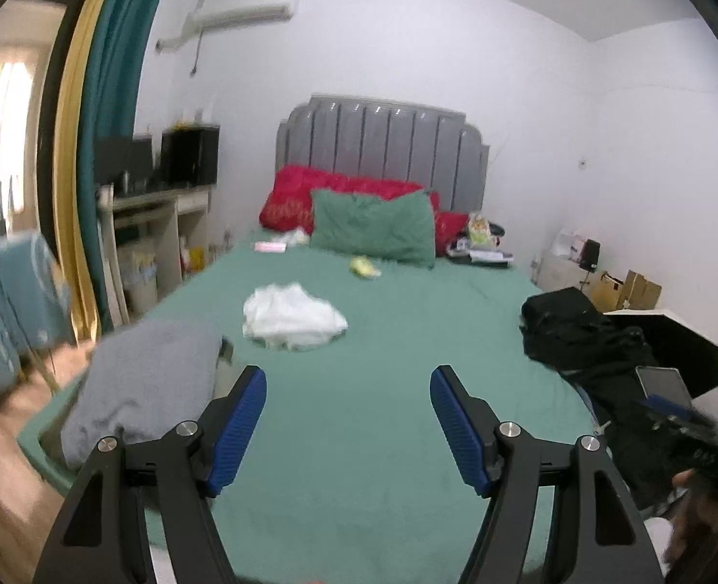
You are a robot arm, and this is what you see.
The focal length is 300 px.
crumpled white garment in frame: Yes
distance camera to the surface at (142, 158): 137 centimetres
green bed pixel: (391, 361)
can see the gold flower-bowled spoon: No
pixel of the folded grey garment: (144, 381)
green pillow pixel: (376, 226)
